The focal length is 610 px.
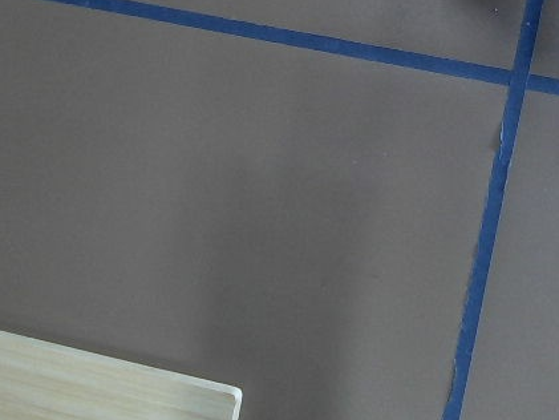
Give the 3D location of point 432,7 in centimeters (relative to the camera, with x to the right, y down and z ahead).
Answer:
(10.0, -13.3, 39.1)

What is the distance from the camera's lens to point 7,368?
410 mm

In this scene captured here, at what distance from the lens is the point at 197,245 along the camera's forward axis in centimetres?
40.9

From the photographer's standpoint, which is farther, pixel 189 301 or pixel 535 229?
pixel 189 301

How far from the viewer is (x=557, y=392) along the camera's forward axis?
1.211 feet

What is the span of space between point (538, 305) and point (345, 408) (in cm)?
13.7

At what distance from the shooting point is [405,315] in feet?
1.266

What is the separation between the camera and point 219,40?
0.413 meters

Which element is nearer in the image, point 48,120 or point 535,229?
point 535,229

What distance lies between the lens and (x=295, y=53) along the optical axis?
40.5 cm

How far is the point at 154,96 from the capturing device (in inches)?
16.47

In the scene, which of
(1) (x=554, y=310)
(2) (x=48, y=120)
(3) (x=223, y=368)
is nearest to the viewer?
(1) (x=554, y=310)

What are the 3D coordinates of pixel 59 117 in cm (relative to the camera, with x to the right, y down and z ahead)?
(-14.9, -6.3, 42.8)

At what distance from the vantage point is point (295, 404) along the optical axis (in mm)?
394

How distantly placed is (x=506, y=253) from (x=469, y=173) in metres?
0.055

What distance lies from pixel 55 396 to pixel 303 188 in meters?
0.205

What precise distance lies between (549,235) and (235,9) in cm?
25.2

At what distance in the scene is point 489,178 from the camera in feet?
1.250

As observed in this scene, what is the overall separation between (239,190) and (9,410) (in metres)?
0.200

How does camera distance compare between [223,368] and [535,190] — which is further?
[223,368]

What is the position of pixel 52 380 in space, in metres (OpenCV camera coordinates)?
(-0.143, 0.108, 0.407)

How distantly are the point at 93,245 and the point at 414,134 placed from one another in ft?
0.734

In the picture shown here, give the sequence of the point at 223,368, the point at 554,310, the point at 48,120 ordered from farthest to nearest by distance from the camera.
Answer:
the point at 48,120, the point at 223,368, the point at 554,310
